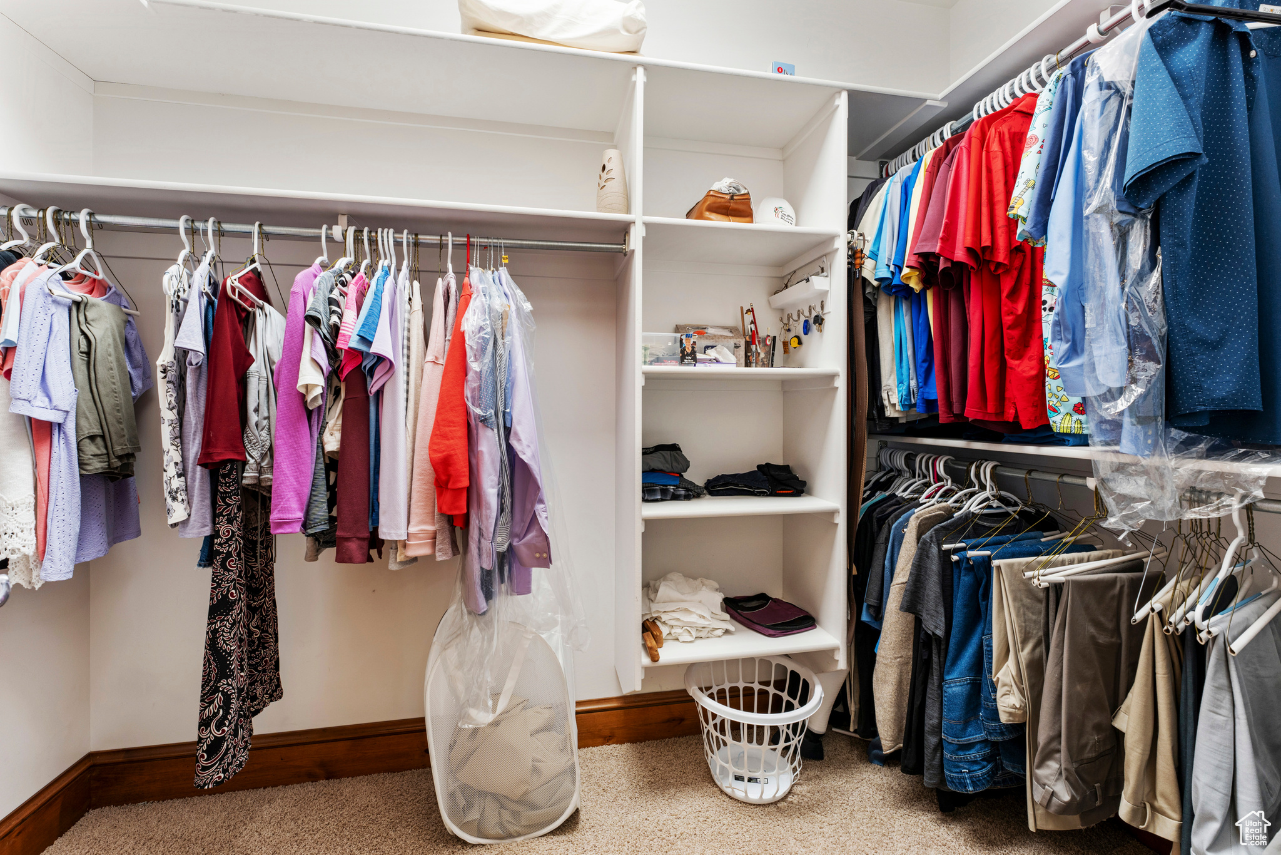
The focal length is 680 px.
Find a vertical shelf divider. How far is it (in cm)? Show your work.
Pixel: (629, 409)
Edge pixels: (624, 691), (639, 66)
Span in the image = sqrt((639 - 624)**2 + (691 - 66)**2) = 625 px
Real span ~ 182.8 cm
Distance from the camera = focal length * real span / span in the image = 680 * 182.8 / 625 = 198.9 cm
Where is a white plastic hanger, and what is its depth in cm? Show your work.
Pixel: (1089, 567)
Edge pixels: (1025, 577), (1164, 551)
Span in the image = sqrt((1164 - 1025)**2 + (577 - 551)**2) = 141 px
Real span ~ 33.5 cm
Distance from the camera = focal length * real span / span in the image = 680 * 33.5 / 141 = 161.6 cm
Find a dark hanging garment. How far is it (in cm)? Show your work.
Pixel: (236, 629)
Edge pixels: (226, 781), (238, 463)
Span in the image = sqrt((238 - 226)**2 + (781 - 463)**2) = 318 px
Real span ~ 78.0 cm
Distance from the camera = focal length * real span / span in the image = 680 * 78.0 / 318 = 166.8 cm
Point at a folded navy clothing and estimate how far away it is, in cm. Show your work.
Pixel: (757, 482)
Edge pixels: (703, 485), (802, 481)
Span in the image = sqrt((802 - 703)**2 + (485 - 481)**2) = 99 px
Real span ~ 31.8 cm
Distance from the camera = focal length * real span / span in the image = 680 * 31.8 / 99 = 218.4 cm
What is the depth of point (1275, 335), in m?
1.27
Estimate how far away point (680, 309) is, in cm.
231.6
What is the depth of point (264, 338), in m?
1.72
